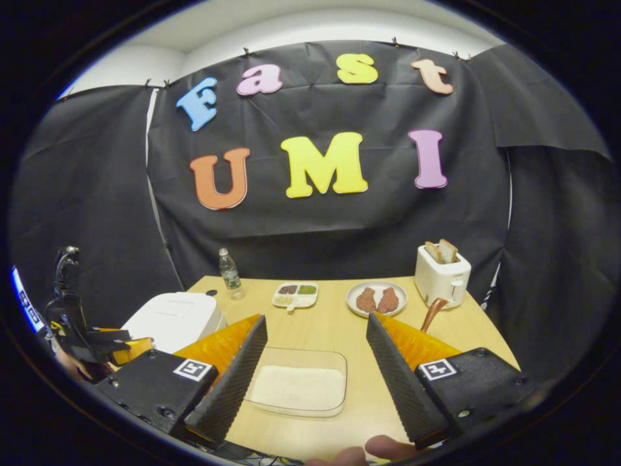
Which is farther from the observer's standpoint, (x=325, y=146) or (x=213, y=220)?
(x=213, y=220)

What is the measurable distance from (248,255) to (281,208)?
303 mm

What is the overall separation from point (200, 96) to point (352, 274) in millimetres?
1315

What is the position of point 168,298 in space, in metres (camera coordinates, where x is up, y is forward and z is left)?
(-0.195, 0.434, 0.379)

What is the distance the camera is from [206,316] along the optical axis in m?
0.363

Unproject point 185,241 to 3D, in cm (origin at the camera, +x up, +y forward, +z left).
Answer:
(-4.5, 95.2, 65.6)

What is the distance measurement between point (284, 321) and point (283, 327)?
0.027m

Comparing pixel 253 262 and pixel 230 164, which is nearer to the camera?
pixel 230 164

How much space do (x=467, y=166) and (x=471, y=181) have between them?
3.15 inches

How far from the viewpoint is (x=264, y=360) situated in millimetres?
422

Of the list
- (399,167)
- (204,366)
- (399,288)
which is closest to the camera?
(204,366)

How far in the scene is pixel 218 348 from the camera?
0.091m

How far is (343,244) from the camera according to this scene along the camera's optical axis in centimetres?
89.6

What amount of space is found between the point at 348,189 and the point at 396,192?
0.207 metres

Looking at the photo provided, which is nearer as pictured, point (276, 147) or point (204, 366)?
point (204, 366)

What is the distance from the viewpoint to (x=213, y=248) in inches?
37.75

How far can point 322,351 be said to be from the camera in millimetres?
447

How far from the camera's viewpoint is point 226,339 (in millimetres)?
103

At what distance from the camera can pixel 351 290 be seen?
2.272 ft

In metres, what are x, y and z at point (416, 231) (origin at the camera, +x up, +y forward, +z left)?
(0.010, 0.838, -0.470)

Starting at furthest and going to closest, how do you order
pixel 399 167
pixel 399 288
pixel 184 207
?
1. pixel 184 207
2. pixel 399 167
3. pixel 399 288

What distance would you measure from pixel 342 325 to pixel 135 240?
40.30 inches

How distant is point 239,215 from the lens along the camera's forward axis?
917mm
